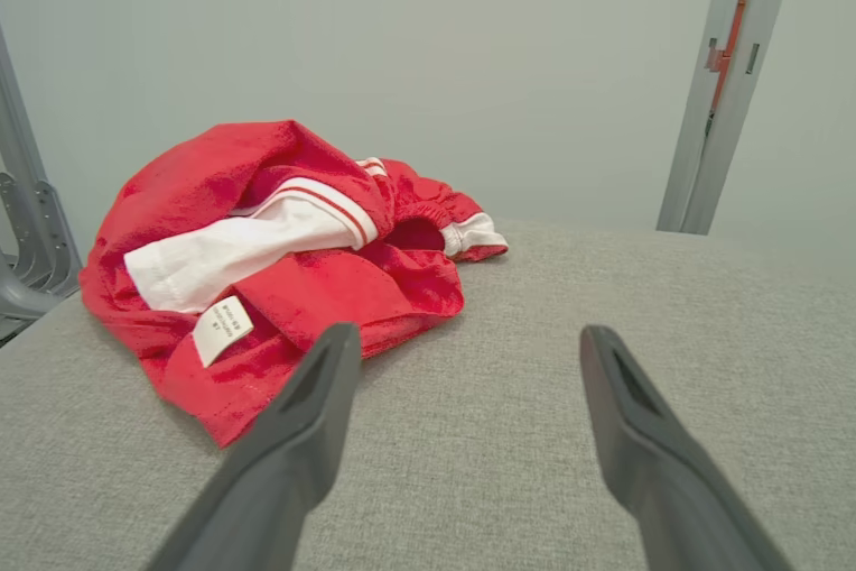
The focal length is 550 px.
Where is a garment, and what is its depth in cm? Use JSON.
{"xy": [272, 221], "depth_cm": 31.9}
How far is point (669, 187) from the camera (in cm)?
75.2
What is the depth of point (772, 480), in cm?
23.7
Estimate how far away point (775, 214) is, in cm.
75.3
